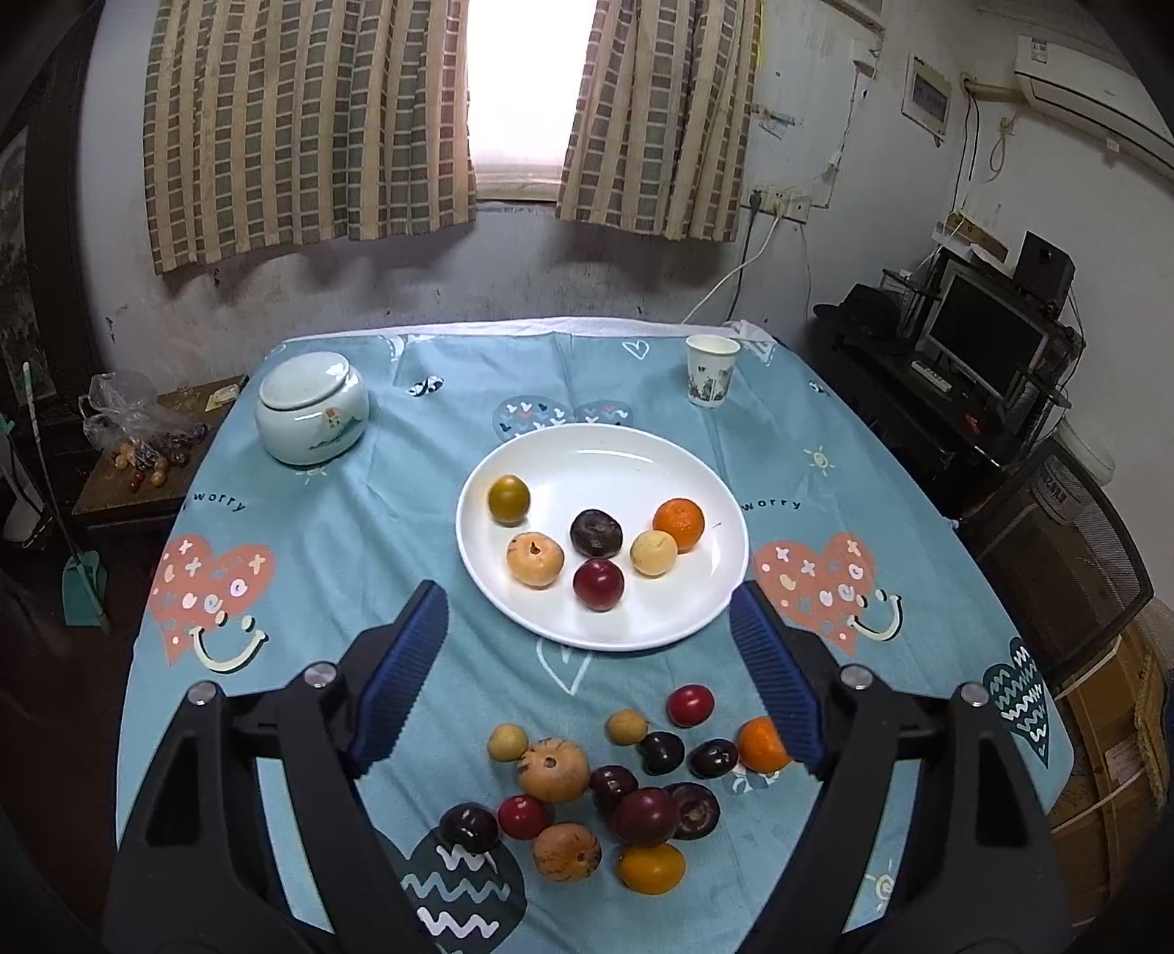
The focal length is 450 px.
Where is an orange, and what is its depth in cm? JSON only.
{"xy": [679, 514], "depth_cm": 37.6}
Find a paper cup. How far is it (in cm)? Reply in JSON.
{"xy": [711, 356], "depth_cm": 53.5}
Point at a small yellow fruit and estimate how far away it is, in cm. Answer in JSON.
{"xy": [507, 743], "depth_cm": 24.2}
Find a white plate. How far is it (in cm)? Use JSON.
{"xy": [625, 472], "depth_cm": 45.8}
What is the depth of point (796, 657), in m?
0.080
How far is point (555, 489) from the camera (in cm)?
43.3
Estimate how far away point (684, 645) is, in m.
0.324
